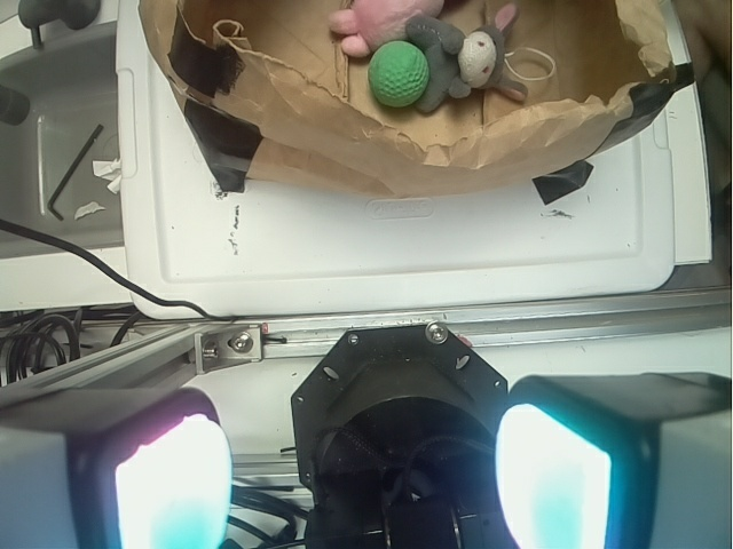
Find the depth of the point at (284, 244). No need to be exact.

I'd say 11 in.

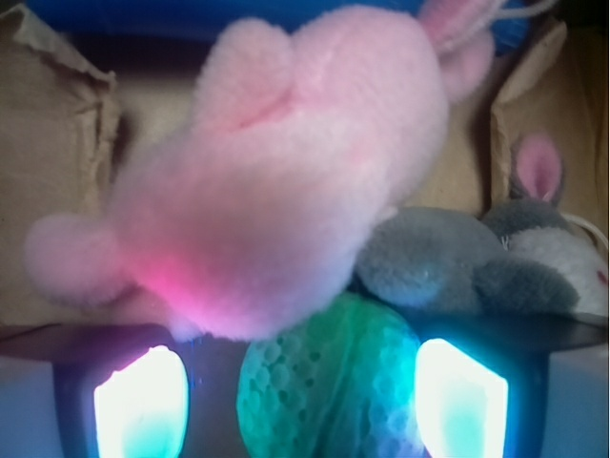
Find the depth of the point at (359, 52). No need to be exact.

I'd say 2 in.

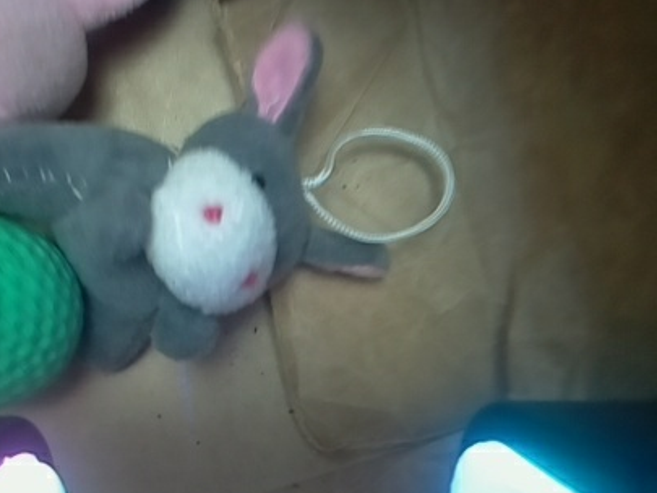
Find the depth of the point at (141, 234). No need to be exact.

I'd say 4 in.

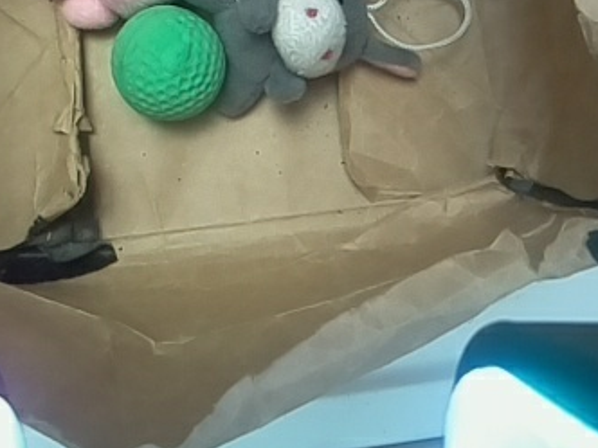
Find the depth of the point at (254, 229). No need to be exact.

I'd say 9 in.

